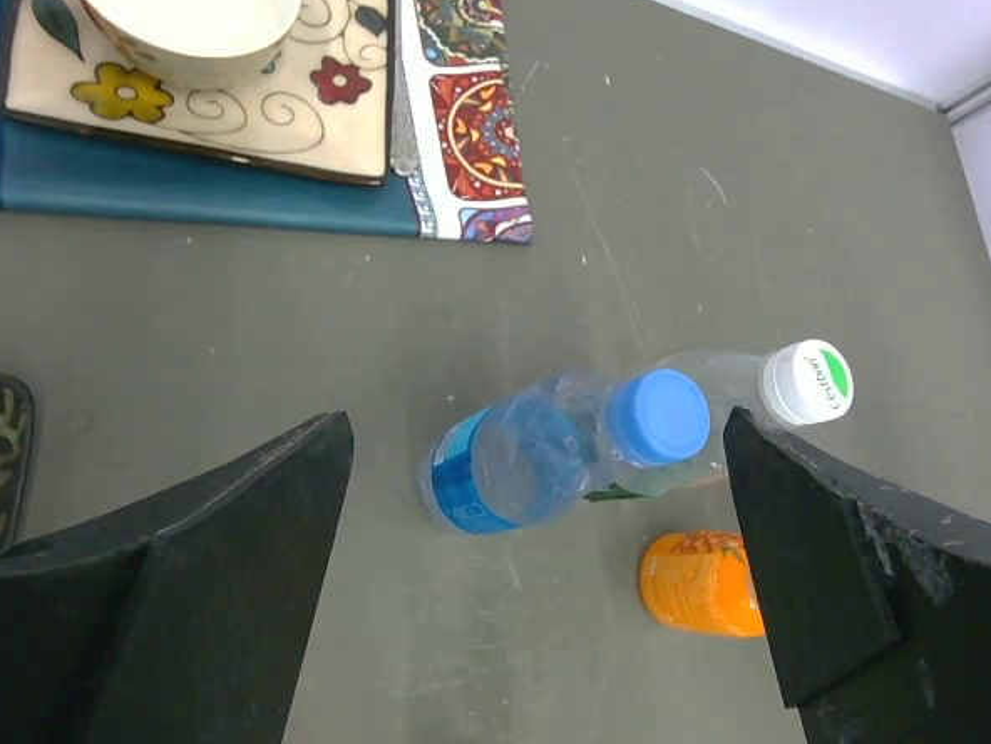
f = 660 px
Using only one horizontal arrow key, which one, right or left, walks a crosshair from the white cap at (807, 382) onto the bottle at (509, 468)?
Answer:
left
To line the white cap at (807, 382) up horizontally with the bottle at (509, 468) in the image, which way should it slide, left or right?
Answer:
left
